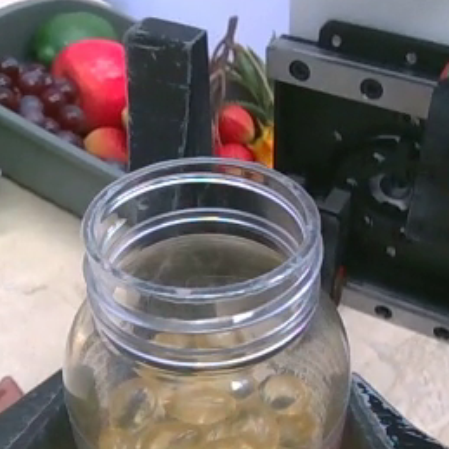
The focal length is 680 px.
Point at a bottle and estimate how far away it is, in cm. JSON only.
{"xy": [207, 373], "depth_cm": 9.8}
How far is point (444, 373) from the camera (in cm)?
55.4
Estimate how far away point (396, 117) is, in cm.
18.2
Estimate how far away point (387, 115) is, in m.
0.183
